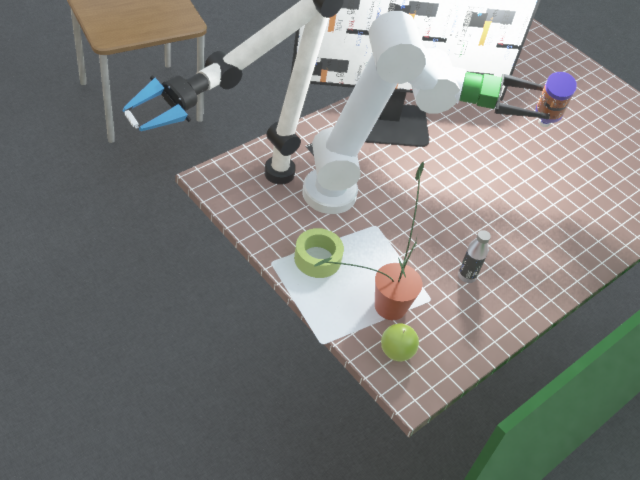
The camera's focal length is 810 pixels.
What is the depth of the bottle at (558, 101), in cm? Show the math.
Real span ≈ 6.4 cm
Edges: (542, 93), (567, 106)
Apparent span = √((567 − 542)² + (106 − 93)²) = 28 px
Depth = focal length × real span / apparent span = 810 × 6.4 / 28 = 185.1 cm
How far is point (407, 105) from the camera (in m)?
2.357
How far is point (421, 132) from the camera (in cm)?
228.7
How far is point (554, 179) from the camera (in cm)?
224.3
